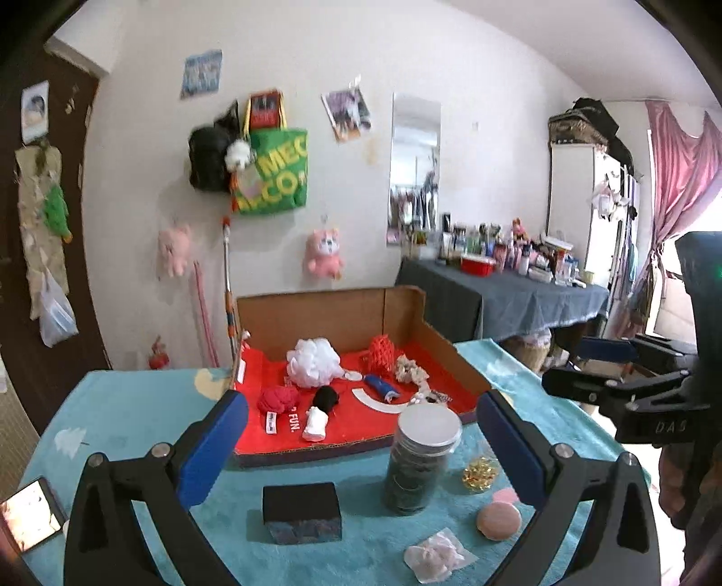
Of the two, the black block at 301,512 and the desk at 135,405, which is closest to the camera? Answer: black block
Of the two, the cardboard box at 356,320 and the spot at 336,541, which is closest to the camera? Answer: spot at 336,541
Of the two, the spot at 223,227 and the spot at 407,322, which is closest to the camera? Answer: spot at 407,322
